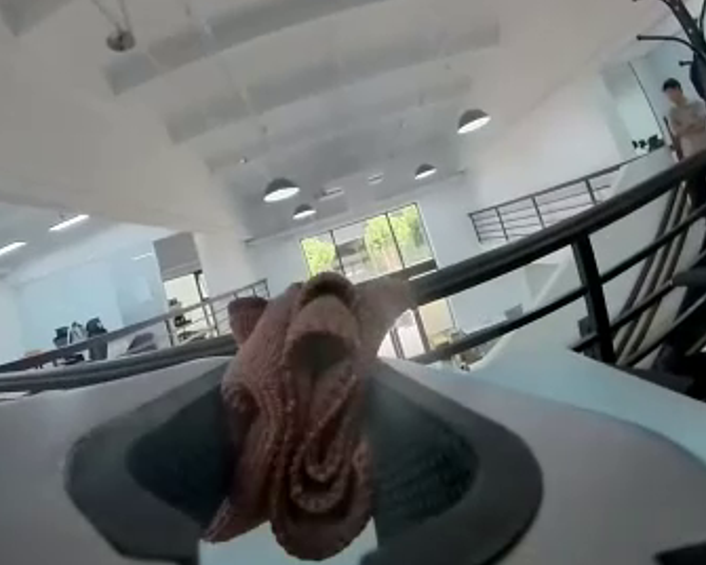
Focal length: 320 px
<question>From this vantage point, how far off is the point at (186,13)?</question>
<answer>1.96m</answer>
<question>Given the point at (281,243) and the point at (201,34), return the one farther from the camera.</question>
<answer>The point at (281,243)</answer>
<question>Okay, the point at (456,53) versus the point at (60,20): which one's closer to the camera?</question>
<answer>The point at (60,20)</answer>
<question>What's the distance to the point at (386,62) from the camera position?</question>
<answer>3.73m</answer>
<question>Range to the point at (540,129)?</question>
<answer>4.21m</answer>
